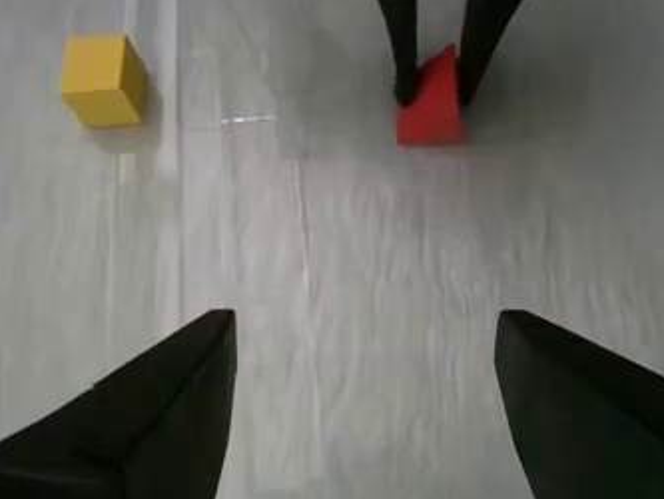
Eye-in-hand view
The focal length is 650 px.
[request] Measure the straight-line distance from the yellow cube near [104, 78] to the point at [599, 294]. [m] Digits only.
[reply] 0.230
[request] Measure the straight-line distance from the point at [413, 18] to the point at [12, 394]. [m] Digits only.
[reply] 0.228
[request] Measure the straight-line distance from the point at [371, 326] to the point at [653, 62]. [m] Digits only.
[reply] 0.179
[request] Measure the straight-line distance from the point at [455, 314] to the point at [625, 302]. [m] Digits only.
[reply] 0.067
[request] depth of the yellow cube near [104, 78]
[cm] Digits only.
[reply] 28.0
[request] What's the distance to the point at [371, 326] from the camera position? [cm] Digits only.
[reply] 26.8
